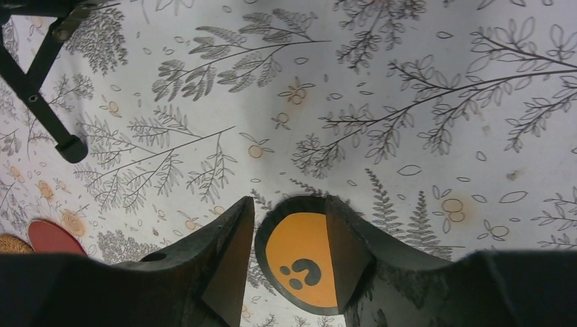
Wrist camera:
In the direction the gripper is pointing, how far off is the red coaster near (53, 240)? No need to be exact.

About 5 centimeters.

Left of the end effector or right of it, where's the red coaster near (53, 240)?

Left, as far as I can tell.

Determine how far the end effector tips are from the orange black-rimmed coaster near (291, 238). No need to be exact.

Something like 4 centimeters.

